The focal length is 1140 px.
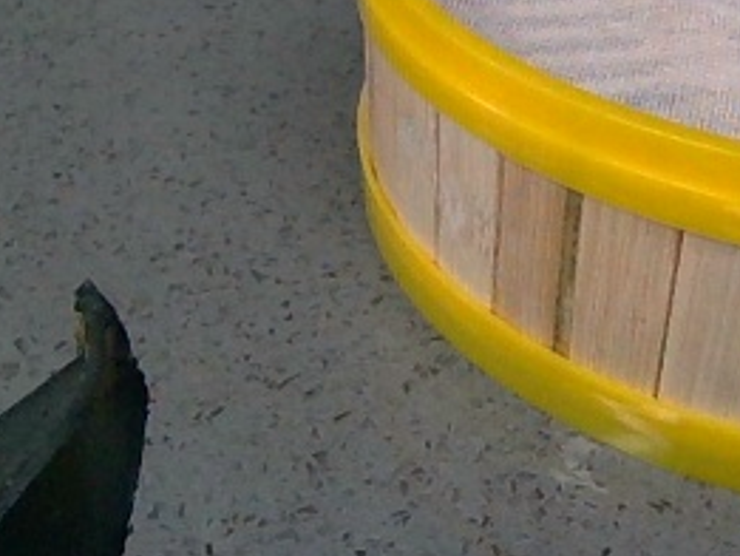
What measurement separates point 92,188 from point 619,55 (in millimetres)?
131

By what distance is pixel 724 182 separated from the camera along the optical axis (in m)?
0.166

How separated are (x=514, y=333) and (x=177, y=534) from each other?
0.068 m

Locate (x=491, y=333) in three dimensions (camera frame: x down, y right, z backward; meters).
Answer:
(0.010, 0.023, -0.215)

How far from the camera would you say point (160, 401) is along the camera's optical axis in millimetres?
223

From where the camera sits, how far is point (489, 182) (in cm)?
19.8

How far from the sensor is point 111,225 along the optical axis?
0.875 ft

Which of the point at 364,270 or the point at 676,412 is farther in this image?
the point at 364,270

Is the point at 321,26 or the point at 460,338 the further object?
the point at 321,26

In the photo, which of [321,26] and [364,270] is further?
[321,26]

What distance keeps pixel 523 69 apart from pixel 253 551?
0.091 meters

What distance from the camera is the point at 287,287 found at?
0.248 meters

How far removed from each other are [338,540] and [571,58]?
130 mm

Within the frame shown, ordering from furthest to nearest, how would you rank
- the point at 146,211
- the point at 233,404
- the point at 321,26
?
the point at 321,26 > the point at 146,211 > the point at 233,404

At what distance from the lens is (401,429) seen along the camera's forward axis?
0.214 meters

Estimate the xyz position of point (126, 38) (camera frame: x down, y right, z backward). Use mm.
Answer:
(-71, -72, -340)

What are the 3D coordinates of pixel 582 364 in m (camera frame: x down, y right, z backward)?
(0.015, 0.038, -0.203)

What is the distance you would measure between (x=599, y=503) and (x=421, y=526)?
0.031 meters

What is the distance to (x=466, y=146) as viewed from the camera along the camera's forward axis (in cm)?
19.8

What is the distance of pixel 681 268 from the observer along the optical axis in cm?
17.7

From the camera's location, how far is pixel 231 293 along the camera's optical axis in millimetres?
246

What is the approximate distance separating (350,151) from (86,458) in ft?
0.665

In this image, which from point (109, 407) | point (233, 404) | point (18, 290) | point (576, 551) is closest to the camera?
point (109, 407)
